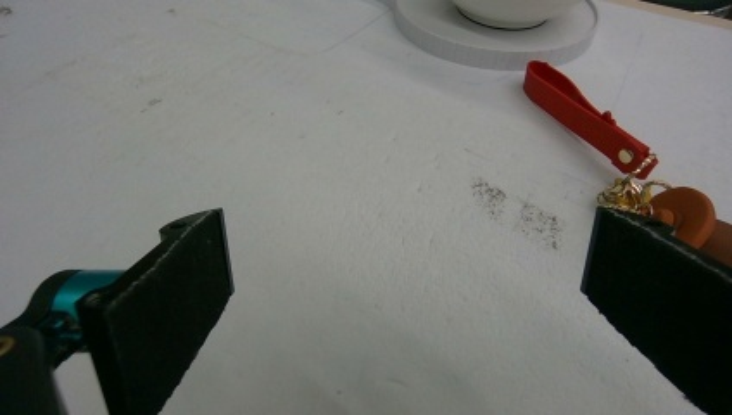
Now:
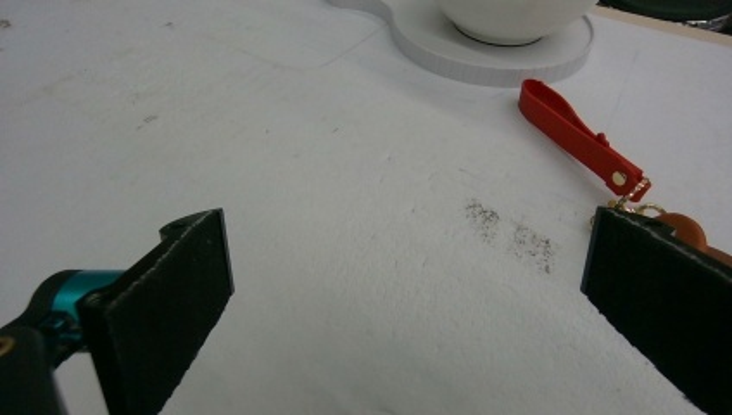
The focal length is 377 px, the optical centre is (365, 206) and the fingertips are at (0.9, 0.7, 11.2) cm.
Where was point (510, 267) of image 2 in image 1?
[517, 243]
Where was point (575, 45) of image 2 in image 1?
[580, 28]
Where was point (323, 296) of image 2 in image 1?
[331, 272]
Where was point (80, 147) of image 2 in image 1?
[84, 130]
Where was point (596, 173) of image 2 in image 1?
[602, 151]
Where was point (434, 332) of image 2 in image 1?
[442, 306]
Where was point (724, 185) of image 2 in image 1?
[730, 162]
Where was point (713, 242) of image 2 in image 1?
[720, 216]
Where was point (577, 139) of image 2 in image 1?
[583, 118]
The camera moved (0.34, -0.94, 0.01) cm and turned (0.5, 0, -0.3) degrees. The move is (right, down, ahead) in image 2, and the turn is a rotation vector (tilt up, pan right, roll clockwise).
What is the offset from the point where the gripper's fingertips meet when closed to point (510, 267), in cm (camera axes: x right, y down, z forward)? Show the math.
In image 1: (517, 243)
Lens distortion: small
Corrected for the turn = (517, 243) rotated by (-0.5, 0, 0.3) degrees = (517, 247)
Parallax in y = 247 - 267 = -20 px
Pixels from centre = 247 - 206 = 41 px
Depth = (focal length · move down - pixels from centre · move ahead) / parallax = (377 · (-0.94) - 41 · 0.01) / (-20) = (-354.38 - 0.41) / (-20) = -354.79 / (-20) = 17.7 cm
Right of the camera = (x - centre x) · depth / focal length = (510 - 365) · 17.7 / 377 = 6.8 cm
Down from the camera = (y - centre y) · depth / focal length = (267 - 206) · 17.7 / 377 = 2.9 cm
Offset = (right, down, depth) - fingertips = (6.8, 2.9, 17.7) - (0.9, 0.7, 11.2) = (5.9, 2.2, 6.5) cm
Would the fingertips close on that exact spot? no
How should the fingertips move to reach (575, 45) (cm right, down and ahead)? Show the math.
In image 1: (580, 28)
Lens distortion: small
Corrected for the turn = (580, 28) rotated by (-0.5, 0, 0.3) degrees = (580, 33)
Parallax in y = 33 - 45 = -12 px
Pixels from centre = 33 - 206 = -173 px
Depth = (focal length · move down - pixels from centre · move ahead) / parallax = (377 · (-0.94) - (-173) · 0.01) / (-12) = (-354.38 - (-1.73)) / (-12) = -352.65 / (-12) = 29.4 cm
Right of the camera ≈ 16.6 cm
Down from the camera ≈ -12.7 cm
Offset = (right, down, depth) - fingertips = (16.6, -12.7, 29.4) - (0.9, 0.7, 11.2) = (15.7, -13.4, 18.2) cm
Would the fingertips close on that exact spot? no
